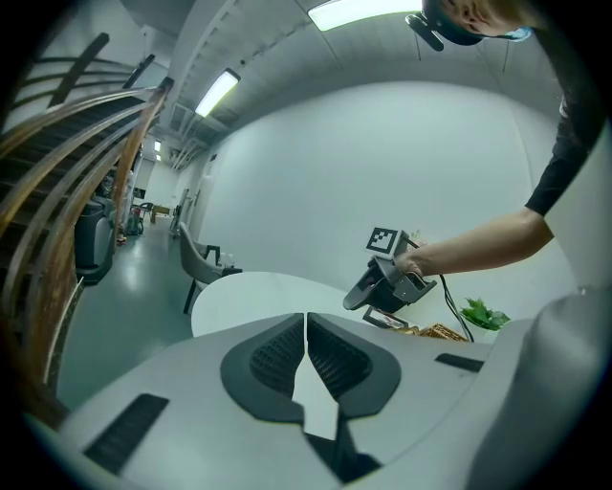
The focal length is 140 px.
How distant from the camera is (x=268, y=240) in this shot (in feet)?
3.409

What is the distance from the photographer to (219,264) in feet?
3.474

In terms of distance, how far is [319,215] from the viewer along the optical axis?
0.822m

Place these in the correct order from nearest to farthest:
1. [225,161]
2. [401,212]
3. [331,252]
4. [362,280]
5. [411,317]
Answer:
[362,280]
[411,317]
[401,212]
[331,252]
[225,161]

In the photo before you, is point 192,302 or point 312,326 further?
point 192,302

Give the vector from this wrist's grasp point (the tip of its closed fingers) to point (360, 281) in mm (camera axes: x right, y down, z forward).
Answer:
(106, 25, 171)

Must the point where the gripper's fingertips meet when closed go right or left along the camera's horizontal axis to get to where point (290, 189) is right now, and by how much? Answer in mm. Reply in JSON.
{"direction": "left", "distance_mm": 116}

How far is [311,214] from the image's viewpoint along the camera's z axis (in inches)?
33.72

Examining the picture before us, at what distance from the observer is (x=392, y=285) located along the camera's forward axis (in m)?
0.239

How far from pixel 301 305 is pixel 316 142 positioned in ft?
3.496

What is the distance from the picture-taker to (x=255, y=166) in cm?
133.0

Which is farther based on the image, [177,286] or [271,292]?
[177,286]

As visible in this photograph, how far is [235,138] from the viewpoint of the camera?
1872 mm

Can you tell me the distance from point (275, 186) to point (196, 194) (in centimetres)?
262.7

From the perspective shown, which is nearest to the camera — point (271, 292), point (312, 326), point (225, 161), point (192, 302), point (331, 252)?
point (312, 326)

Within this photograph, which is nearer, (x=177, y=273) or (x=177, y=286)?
(x=177, y=286)

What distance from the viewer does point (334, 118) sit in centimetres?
86.9

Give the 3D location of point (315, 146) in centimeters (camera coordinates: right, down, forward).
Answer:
(7.0, -69.6, 92.4)

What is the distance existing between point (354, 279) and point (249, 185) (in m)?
1.282

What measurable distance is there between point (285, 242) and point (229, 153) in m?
1.932

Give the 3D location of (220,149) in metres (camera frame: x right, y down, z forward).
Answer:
(-1.603, -1.780, 2.222)

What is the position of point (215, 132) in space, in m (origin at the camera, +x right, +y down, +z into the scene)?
(-2.073, -2.578, 2.537)

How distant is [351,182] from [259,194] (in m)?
0.800

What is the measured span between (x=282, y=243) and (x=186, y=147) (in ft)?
14.989

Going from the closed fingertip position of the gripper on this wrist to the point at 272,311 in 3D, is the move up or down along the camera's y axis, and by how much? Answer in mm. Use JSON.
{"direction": "down", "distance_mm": 113}

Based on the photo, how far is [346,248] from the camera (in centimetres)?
70.6

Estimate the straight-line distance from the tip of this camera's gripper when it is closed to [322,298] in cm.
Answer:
42.0
